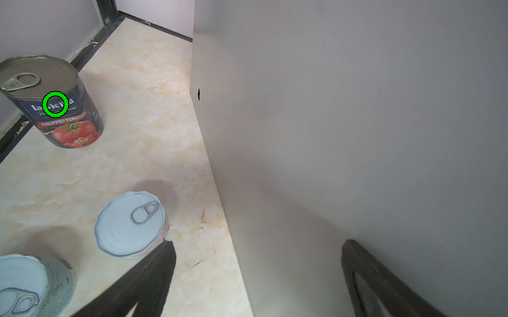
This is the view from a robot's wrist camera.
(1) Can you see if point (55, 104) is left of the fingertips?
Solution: Yes.
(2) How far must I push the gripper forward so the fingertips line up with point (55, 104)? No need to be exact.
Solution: 166mm.
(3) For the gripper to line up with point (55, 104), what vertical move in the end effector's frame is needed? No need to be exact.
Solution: Up: 36mm.
